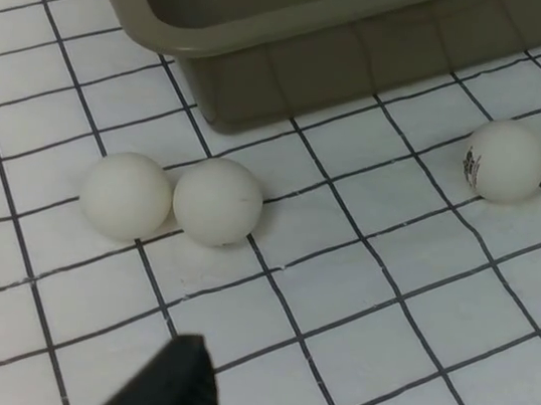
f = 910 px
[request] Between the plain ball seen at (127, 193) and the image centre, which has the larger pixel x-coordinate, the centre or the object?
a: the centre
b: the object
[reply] a
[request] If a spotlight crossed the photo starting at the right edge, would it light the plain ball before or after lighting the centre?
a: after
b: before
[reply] a
